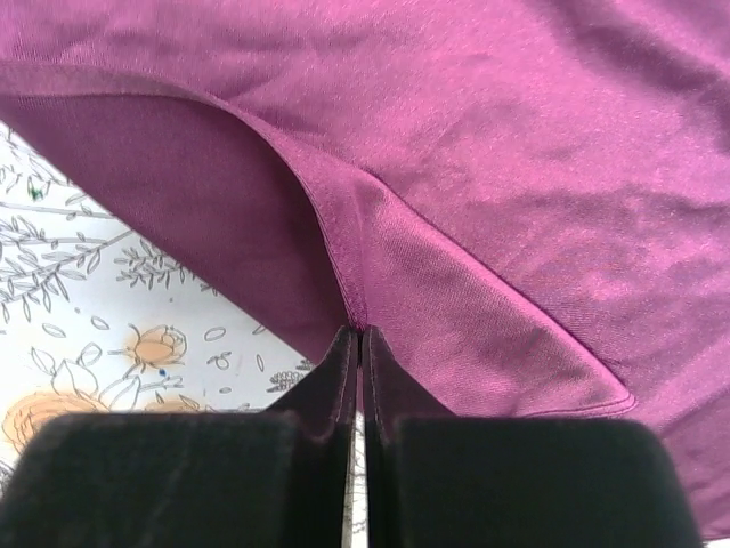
**What is the distance between the camera and the surface at 115,428?
A: 0.9 inches
B: 1.3 inches**
B

**Is the camera more than 16 inches away from the surface at 177,365?
A: No
B: Yes**
A

**If you stretched a string from the surface at 90,74 straight to the surface at 301,405, how long would it be?
A: 7.7 inches
B: 2.6 inches
C: 4.4 inches**
C

**Please identify which of the surface at 90,74 and the surface at 429,383 is nearest the camera.
A: the surface at 90,74
B: the surface at 429,383**
A

**closer to camera: the surface at 301,405 or the surface at 687,58?
A: the surface at 687,58
B: the surface at 301,405**
B

**Would the surface at 472,265 be more than 4 inches from the camera in this shot?
A: Yes
B: No**
A

